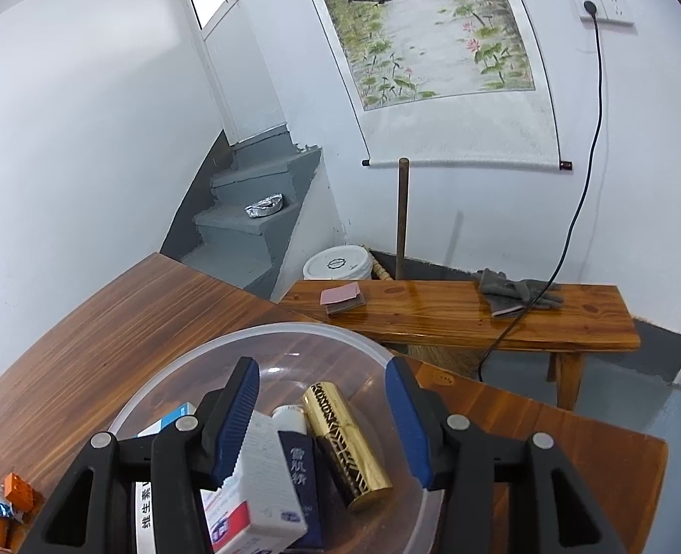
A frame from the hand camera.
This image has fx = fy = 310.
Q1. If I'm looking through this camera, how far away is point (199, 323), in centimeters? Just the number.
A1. 32.9

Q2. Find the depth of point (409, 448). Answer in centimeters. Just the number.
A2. 7.8

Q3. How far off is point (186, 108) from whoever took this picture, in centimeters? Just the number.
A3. 160.7

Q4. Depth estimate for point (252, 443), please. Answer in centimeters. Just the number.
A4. 11.6

